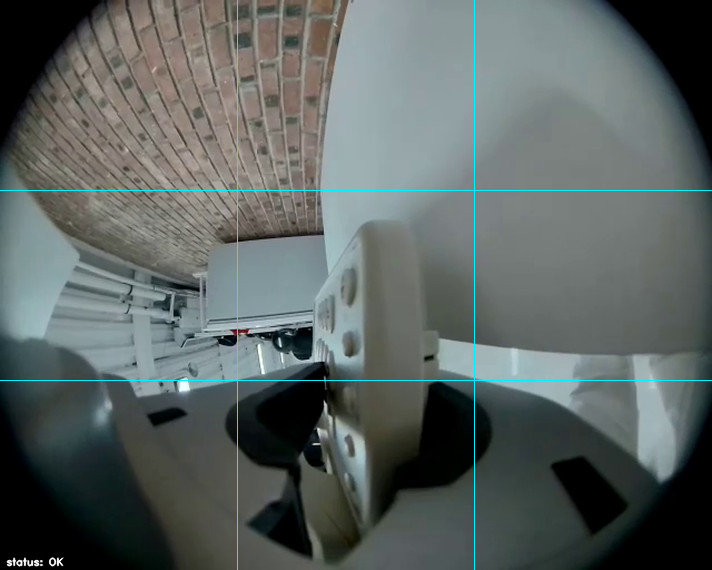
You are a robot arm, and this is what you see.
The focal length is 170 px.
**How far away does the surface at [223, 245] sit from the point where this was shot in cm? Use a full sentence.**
The distance between the lens and the surface at [223, 245] is 89.9 centimetres.

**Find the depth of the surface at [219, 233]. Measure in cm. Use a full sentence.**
Along the camera's viewing axis, the surface at [219, 233] is 88.0 centimetres out.

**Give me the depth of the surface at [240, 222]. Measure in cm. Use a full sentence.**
The surface at [240, 222] appears at a camera distance of 84.1 centimetres.

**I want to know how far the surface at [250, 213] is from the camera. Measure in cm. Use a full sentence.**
The surface at [250, 213] has a depth from the camera of 78.8 centimetres.

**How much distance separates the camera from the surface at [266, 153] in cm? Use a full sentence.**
The surface at [266, 153] has a depth from the camera of 47.5 centimetres.

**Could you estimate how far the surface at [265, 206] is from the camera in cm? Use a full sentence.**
The estimated depth of the surface at [265, 206] from the camera is 76.9 centimetres.

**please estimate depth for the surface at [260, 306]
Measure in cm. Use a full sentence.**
The camera is separated from the surface at [260, 306] by 88.7 centimetres.

